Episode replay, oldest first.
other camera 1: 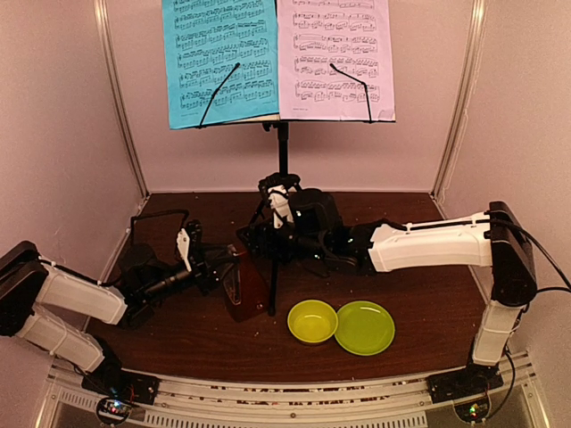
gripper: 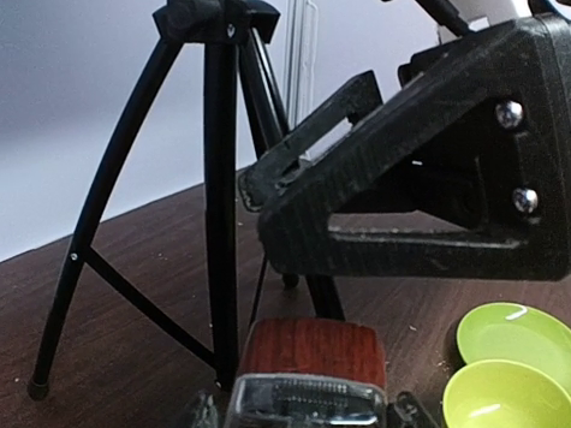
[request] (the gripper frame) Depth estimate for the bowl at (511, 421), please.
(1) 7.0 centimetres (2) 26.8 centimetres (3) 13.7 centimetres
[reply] 2
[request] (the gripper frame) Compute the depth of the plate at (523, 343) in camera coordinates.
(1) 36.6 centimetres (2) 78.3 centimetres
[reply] 1
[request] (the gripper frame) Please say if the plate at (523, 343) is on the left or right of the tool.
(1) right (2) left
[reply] 1
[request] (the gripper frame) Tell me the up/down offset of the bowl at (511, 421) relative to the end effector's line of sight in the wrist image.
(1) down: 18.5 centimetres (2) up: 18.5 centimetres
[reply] 1
